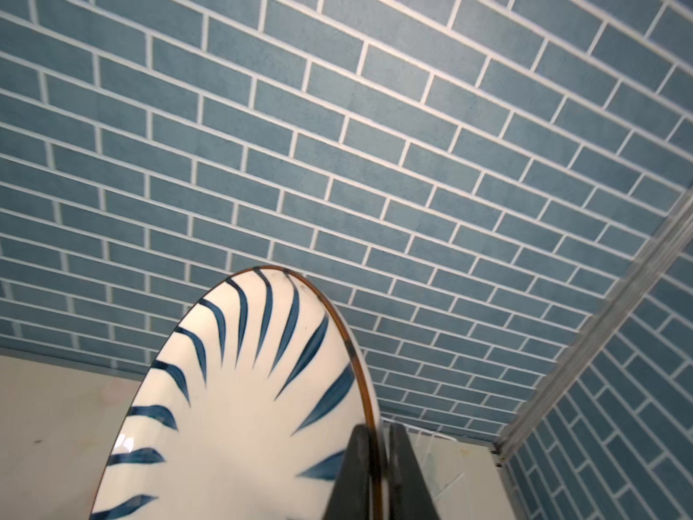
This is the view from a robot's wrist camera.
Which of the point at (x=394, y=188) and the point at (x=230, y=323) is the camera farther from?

point at (x=394, y=188)

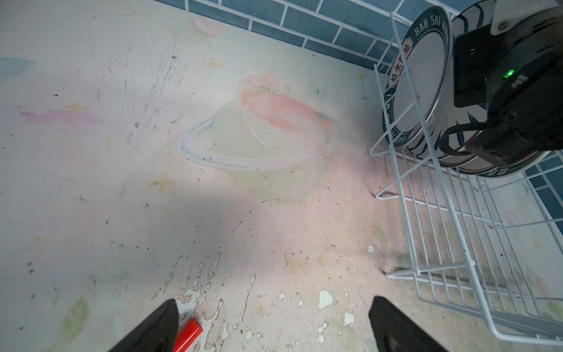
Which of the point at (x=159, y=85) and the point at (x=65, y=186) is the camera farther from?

point at (x=159, y=85)

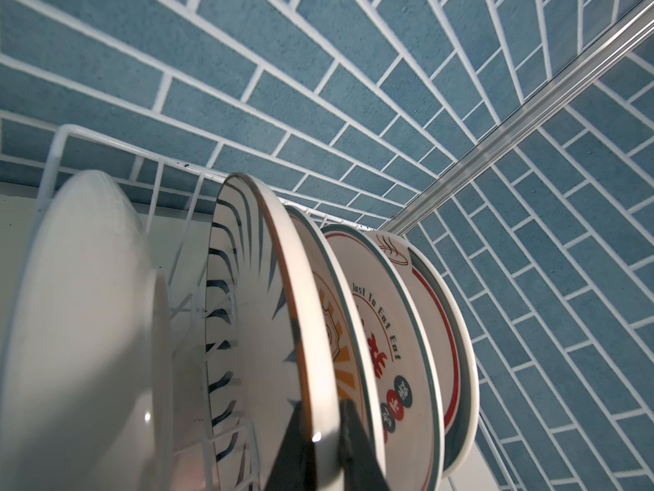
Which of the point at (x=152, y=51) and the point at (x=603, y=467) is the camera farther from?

point at (x=603, y=467)

